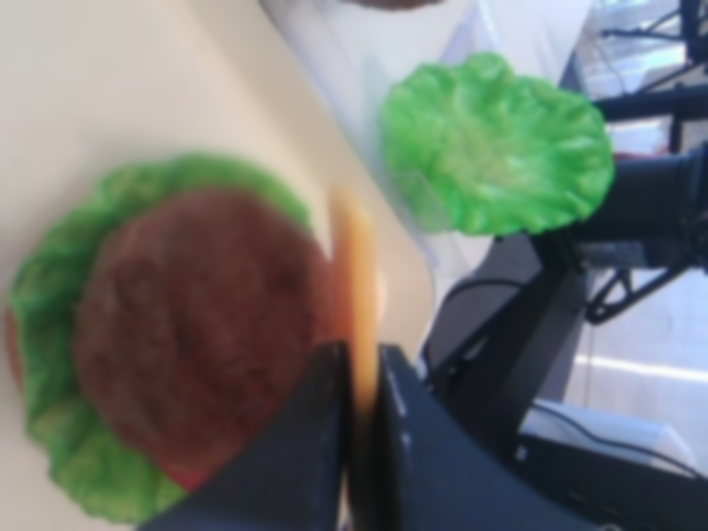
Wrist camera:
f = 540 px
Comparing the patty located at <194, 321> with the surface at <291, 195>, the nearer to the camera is the patty located at <194, 321>.
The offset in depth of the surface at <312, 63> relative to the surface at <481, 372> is -0.233 m.
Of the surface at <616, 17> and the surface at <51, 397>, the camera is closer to the surface at <51, 397>.
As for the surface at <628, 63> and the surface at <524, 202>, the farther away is the surface at <628, 63>.
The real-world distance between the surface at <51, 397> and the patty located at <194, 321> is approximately 0.041 m.
